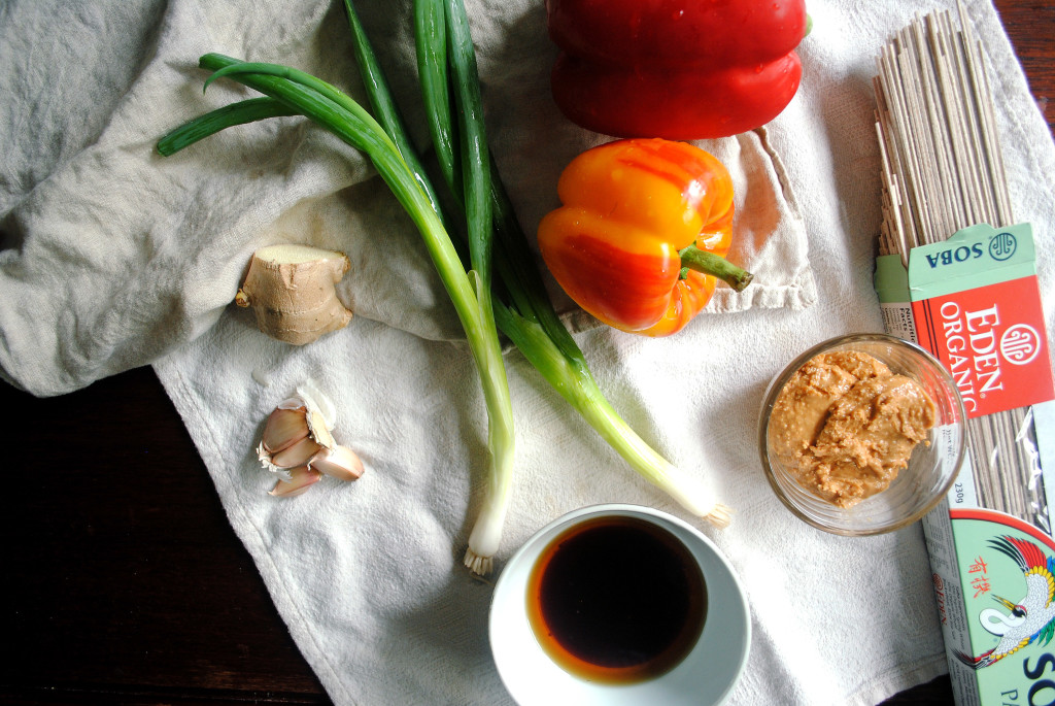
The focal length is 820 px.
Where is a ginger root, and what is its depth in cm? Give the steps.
Pixel: (296, 292)
Endpoints: (245, 279), (350, 311)
Size in the image = √((350 - 245)² + (311 - 279)²) = 110 px
True size ≈ 4.6 cm
Depth = focal length · true size / size in the image = 820 · 4.6 / 110 = 34.3 cm
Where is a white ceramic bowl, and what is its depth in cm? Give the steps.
Pixel: (665, 688)
Endpoints: (489, 631), (749, 629)
Size in the image = √((749 - 489)² + (631 - 629)²) = 260 px
True size ≈ 10.9 cm
Depth = focal length · true size / size in the image = 820 · 10.9 / 260 = 34.4 cm
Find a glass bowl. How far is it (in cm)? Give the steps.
Pixel: (909, 479)
Endpoints: (807, 522), (944, 367)
Size in the image = √((944 - 807)² + (522 - 367)²) = 207 px
True size ≈ 8.8 cm
Depth = focal length · true size / size in the image = 820 · 8.8 / 207 = 34.9 cm
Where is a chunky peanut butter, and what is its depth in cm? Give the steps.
Pixel: (848, 425)
Endpoints: (773, 451), (928, 397)
Size in the image = √((928 - 773)² + (451 - 397)²) = 164 px
True size ≈ 6.9 cm
Depth = focal length · true size / size in the image = 820 · 6.9 / 164 = 34.5 cm
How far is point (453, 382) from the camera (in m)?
0.371
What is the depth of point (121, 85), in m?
0.354
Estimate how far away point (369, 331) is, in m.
0.370
